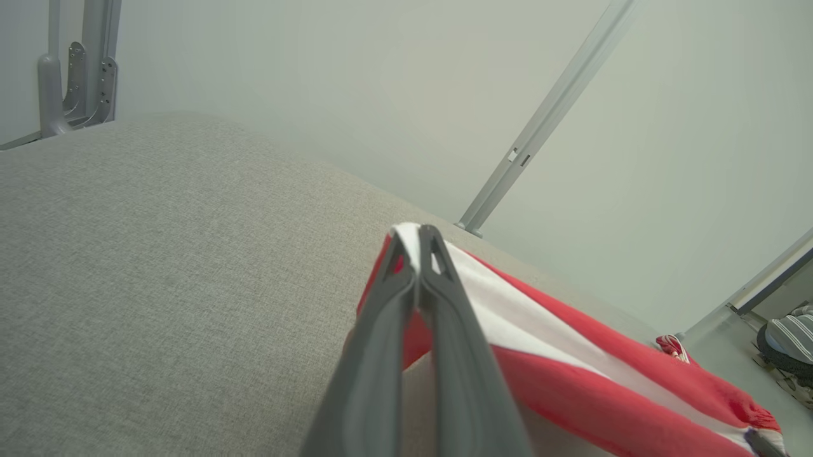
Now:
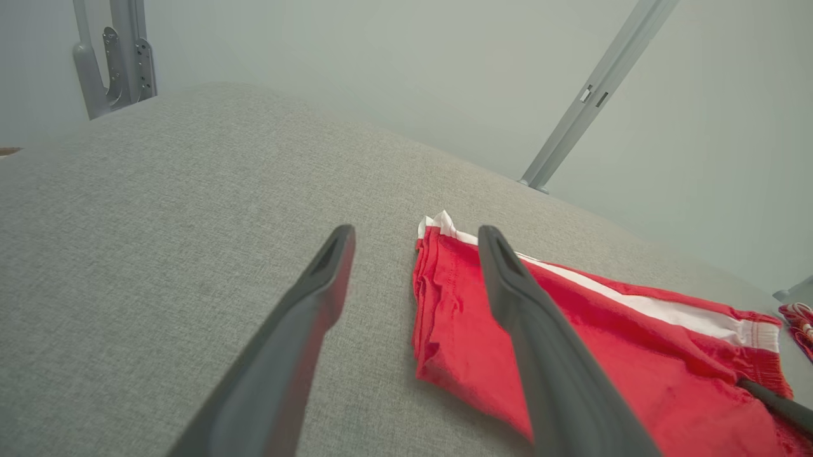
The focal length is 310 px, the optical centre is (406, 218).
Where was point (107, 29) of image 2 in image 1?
[74, 43]
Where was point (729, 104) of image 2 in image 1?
[622, 172]
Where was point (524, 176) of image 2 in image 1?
[462, 220]
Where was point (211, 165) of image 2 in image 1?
[179, 184]
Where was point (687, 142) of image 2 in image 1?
[591, 200]
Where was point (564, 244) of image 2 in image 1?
hidden
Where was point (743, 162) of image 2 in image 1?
[636, 219]
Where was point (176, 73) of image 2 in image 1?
[138, 93]
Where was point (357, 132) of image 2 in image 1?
[311, 168]
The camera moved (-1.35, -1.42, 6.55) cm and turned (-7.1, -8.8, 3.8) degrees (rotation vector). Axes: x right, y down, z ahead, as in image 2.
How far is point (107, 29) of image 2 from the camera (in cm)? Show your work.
Same point in image 1: (74, 43)
Lens distortion: too large to triangulate
Depth by eye ≈ 61.1 cm
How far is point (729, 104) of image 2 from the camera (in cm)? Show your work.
Same point in image 1: (622, 172)
Lens distortion: too large to triangulate
Depth by eye ≈ 63.3 cm
